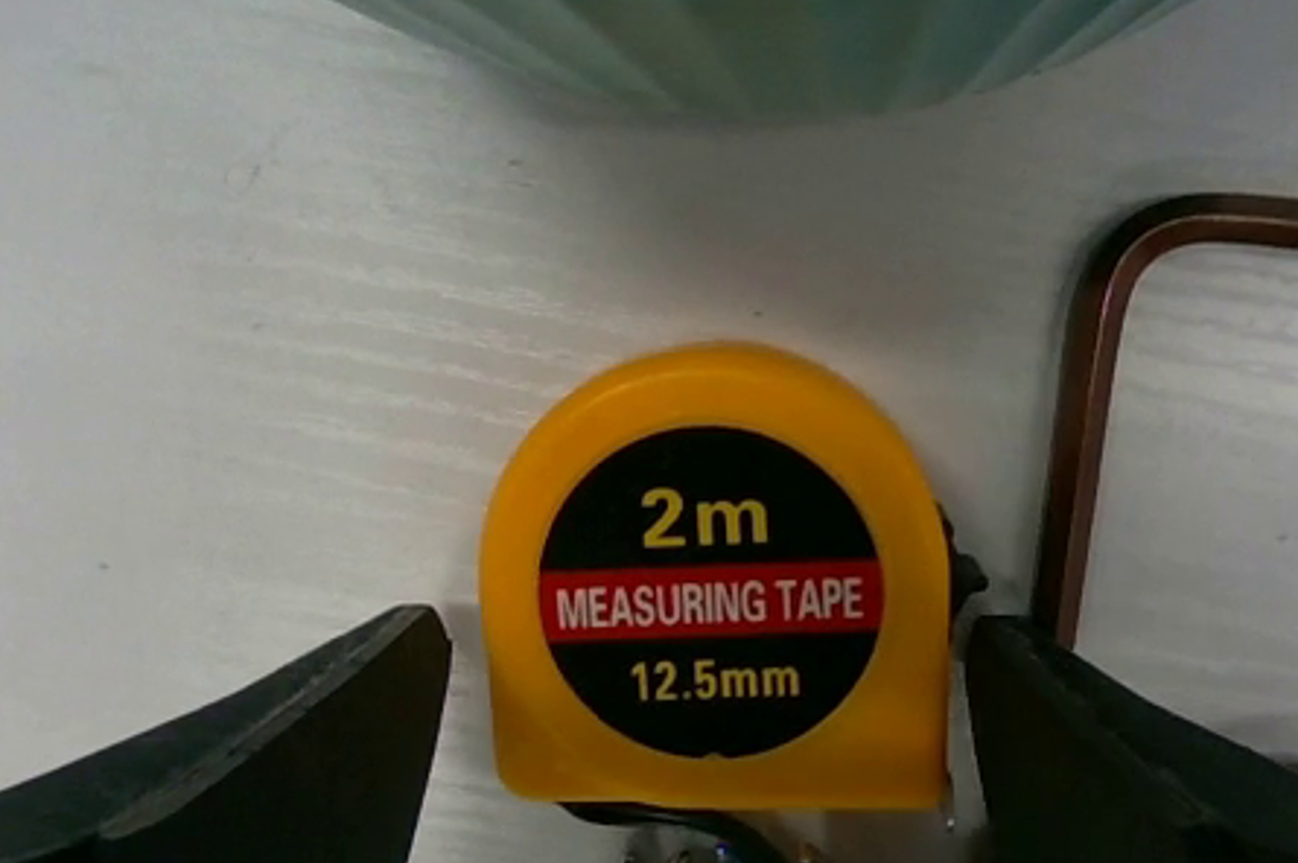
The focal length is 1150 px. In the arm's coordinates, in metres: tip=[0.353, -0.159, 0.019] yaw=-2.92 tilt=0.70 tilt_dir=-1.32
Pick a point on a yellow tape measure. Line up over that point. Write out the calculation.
Yellow tape measure: at (719, 552)
Spot straight below the gripper: (707, 634)
Gap right in the image ≈ 0.002 m
Gap up in the image ≈ 0.015 m
Image right, in the arm's axes = (cos(yaw), sin(yaw)) = (cos(-2.92), sin(-2.92)) = (-0.976, -0.220)
Image up, in the arm's axes = (-sin(yaw), cos(yaw)) = (0.220, -0.976)
Move = gap right * image right + gap up * image up = 0.002 * (-0.976, -0.220) + 0.015 * (0.220, -0.976) = (0.001, -0.015) m
New position = tip + move = (0.353, -0.159) + (0.001, -0.015) = (0.354, -0.174) m
Length of the move = sqrt(0.001^2 + (-0.015)^2) = 0.015 m
Lined up already (within 0.02 m)? 0.015 < 0.02, so yes
